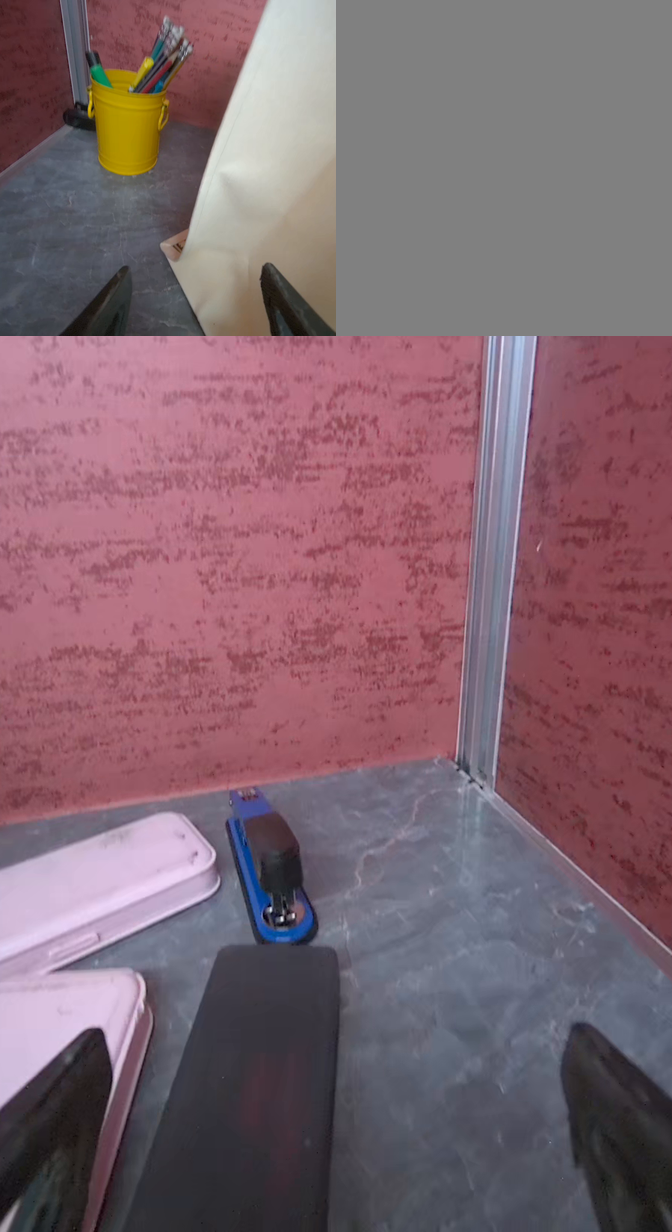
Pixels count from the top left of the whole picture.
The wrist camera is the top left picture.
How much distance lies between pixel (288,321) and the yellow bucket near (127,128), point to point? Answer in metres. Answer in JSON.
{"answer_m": 0.237}
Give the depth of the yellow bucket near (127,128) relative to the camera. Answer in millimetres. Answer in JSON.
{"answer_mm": 254}
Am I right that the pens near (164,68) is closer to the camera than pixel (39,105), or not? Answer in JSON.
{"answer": true}
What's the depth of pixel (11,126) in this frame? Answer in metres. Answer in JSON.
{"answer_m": 0.342}
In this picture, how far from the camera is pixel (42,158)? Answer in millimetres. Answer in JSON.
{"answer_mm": 303}
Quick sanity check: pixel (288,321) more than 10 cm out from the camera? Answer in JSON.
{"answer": false}
